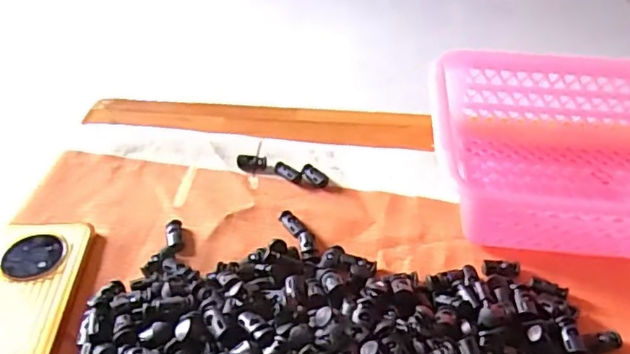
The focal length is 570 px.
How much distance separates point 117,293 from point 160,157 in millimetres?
163

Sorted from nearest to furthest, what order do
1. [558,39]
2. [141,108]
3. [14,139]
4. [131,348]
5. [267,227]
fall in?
1. [131,348]
2. [267,227]
3. [141,108]
4. [558,39]
5. [14,139]

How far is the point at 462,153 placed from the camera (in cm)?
54.3

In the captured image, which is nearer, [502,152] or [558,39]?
[502,152]

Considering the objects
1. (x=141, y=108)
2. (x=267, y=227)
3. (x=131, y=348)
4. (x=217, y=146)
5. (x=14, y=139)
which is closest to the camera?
(x=131, y=348)

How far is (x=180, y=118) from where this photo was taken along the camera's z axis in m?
0.605

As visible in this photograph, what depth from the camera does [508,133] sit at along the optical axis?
0.564 m

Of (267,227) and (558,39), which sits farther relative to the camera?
(558,39)

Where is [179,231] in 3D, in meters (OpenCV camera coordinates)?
(-0.108, 0.043, 0.458)

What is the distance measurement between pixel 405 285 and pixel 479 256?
0.097 metres

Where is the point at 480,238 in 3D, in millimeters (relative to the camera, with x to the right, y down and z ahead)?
(127, 47, 440)

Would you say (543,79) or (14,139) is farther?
(14,139)

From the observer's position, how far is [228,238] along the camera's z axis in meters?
0.459

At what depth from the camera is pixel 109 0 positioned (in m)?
2.504

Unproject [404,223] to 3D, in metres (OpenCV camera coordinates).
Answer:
(0.075, 0.039, 0.476)

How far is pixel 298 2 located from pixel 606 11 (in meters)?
1.120

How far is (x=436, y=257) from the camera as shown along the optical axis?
0.448 metres

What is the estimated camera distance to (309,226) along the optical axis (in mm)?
468

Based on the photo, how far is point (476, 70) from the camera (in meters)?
0.548

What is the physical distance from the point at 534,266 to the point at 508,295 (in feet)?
0.161

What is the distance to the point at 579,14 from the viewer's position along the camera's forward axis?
1.910 m

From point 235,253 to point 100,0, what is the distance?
2.340 metres

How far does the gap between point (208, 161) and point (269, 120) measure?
0.314ft
